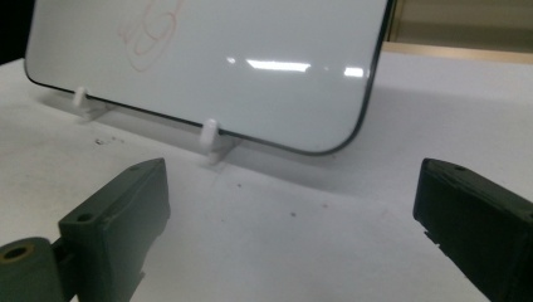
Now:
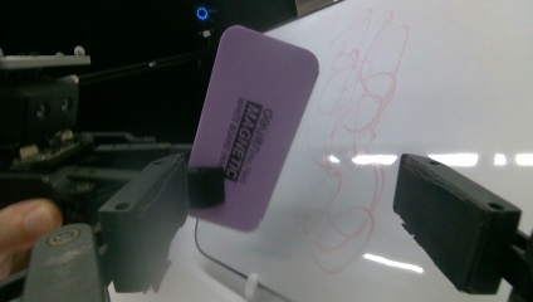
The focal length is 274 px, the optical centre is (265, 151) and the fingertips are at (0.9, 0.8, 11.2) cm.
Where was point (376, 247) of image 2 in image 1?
[175, 44]
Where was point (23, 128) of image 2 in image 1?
out of view
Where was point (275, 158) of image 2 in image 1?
out of view
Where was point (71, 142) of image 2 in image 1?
out of view
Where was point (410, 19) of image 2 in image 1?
out of view
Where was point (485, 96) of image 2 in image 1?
out of view
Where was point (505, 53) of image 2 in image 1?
out of view
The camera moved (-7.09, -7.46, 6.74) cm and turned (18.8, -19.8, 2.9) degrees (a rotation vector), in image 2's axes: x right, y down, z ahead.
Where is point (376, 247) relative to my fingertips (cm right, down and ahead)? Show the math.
Match in image 1: (175, 44)
Lens distortion: small
Corrected for the turn = (175, 44) rotated by (-18.8, 19.8, -2.9) degrees = (273, 144)
Disparity in x = 273 - 376 = -103 px
Pixels from centre = 273 - 265 = 8 px
Depth = (focal length * move right - pixels from centre * move ahead) / disparity = (274 * (-7.09) - 8 * 6.74) / (-103) = (-1942.66 - 53.92) / (-103) = -1996.58 / (-103) = 19.4 cm
Right of the camera = (x - centre x) * depth / focal length = (376 - 265) * 19.4 / 274 = 7.9 cm
Down from the camera = (y - centre y) * depth / focal length = (247 - 151) * 19.4 / 274 = 6.8 cm
From the fingertips = (right, down, depth) - fingertips = (7.9, 6.8, 19.4) - (0.9, 0.8, 11.2) = (7.0, 6.0, 8.2) cm
Between the fingers? no
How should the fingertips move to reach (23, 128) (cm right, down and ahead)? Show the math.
Match in image 1: out of view, so can't triangulate
Depth by eye: about 14.8 cm
Right of the camera = (x - centre x) * depth / focal length = (23 - 265) * 14.8 / 274 = -13.1 cm
Down from the camera = (y - centre y) * depth / focal length = (128 - 151) * 14.8 / 274 = -1.2 cm
From the fingertips = (right, down, depth) - fingertips = (-13.1, -1.2, 14.8) - (0.9, 0.8, 11.2) = (-14.0, -2.0, 3.6) cm
Between the fingers? no
